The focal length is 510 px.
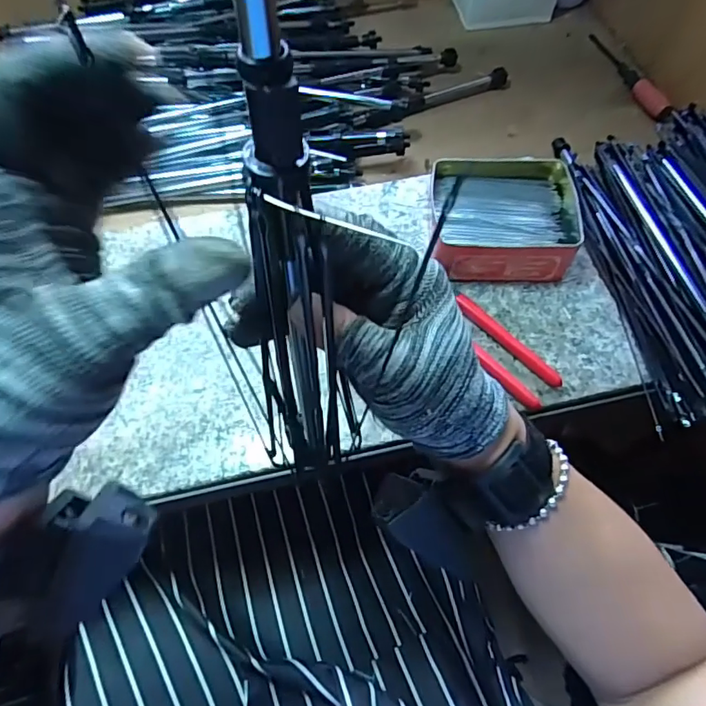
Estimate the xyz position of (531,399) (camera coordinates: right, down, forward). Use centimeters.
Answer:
(13.7, 3.5, 39.4)

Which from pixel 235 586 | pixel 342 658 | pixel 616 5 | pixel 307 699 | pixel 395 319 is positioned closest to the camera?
pixel 395 319

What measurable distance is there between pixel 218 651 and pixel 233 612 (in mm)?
36

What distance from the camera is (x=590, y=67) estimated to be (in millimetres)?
640

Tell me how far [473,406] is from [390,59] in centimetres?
49.1

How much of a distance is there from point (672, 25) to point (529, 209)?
32.7 cm

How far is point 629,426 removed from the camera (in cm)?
108.4

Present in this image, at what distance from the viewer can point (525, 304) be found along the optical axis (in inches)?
17.60

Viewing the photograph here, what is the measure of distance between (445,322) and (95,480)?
29.8 centimetres

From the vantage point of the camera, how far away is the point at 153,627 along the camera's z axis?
468mm

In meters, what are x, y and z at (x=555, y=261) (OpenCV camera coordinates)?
(0.170, -0.077, 0.432)

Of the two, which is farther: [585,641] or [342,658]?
[342,658]

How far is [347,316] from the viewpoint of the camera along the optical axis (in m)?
0.216

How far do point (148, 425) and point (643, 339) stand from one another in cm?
40.8

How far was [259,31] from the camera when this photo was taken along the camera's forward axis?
121mm

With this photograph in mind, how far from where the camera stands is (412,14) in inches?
26.89

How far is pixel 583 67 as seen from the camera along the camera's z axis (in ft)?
2.103

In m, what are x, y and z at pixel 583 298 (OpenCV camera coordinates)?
(0.202, -0.048, 0.450)

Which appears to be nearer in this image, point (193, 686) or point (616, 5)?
point (193, 686)

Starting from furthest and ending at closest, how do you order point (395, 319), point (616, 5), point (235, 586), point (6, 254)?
point (616, 5) > point (235, 586) > point (395, 319) > point (6, 254)

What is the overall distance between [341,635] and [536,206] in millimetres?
429

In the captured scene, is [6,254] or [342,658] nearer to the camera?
[6,254]

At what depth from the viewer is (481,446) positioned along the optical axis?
24.3cm
